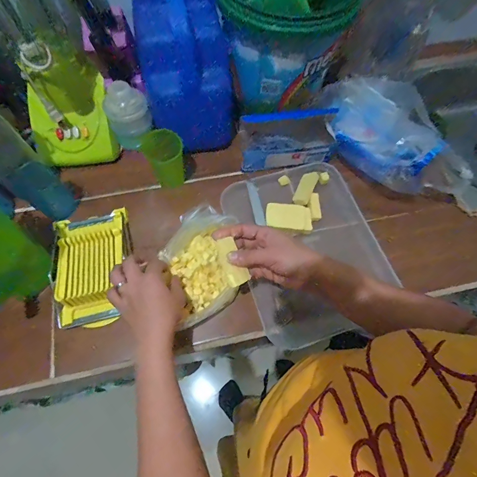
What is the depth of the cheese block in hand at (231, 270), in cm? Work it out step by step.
Edges: (221, 238), (241, 285)
Actual span ≈ 6.8 cm
Span in pixels = √((241 - 221)² + (285 - 238)²) = 51 px
Focal length ≈ 310 px
Distance from the camera = focal length × actual span / span in pixels = 310 × 6.8 / 51 = 41.3 cm
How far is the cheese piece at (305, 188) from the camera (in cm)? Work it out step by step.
Edges: (313, 171), (298, 204)
Actual span ≈ 6.9 cm
Span in pixels = √((313 - 298)² + (204 - 171)²) = 36 px
Distance from the camera = focal length × actual span / span in pixels = 310 × 6.9 / 36 = 59.4 cm
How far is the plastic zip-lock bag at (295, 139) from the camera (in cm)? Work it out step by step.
Edges: (242, 151), (334, 141)
Actual span ≈ 17.5 cm
Span in pixels = √((334 - 242)² + (151 - 141)²) = 93 px
Distance from the camera = focal length × actual span / span in pixels = 310 × 17.5 / 93 = 58.3 cm
